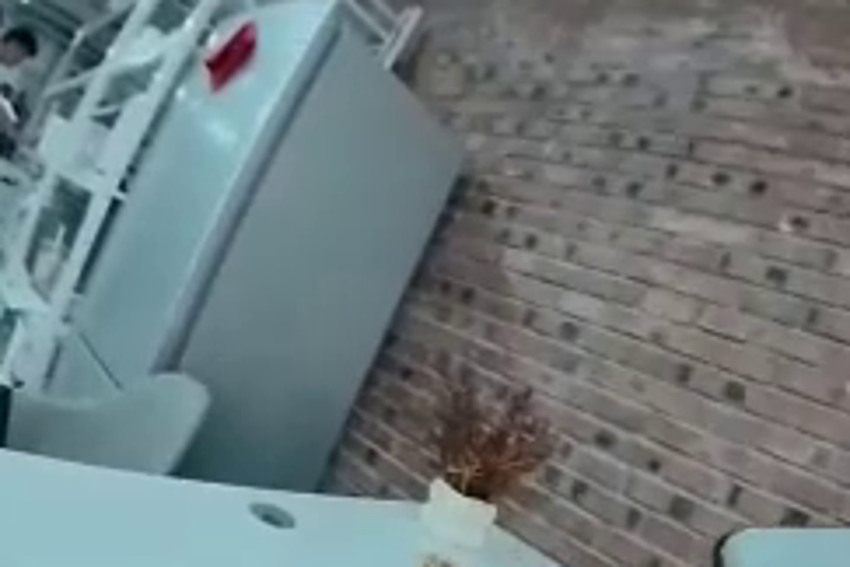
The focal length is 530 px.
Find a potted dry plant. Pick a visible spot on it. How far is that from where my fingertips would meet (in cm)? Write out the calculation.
Where the fingertips would meet: at (509, 565), depth: about 11.0 cm
Potted dry plant: at (491, 442), depth: about 72.4 cm
Forward = object depth - fingertip depth = 72.4 - 11.0 = 61.4 cm
Right of the fingertips: about 1.8 cm
Down from the fingertips: about 11.5 cm
Distance = sqrt(forward^2 + right^2 + down^2) = sqrt(61.4^2 + 1.8^2 + 11.5^2) = 62.5 cm
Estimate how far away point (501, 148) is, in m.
1.37
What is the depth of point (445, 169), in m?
1.28
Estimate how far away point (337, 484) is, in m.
1.33
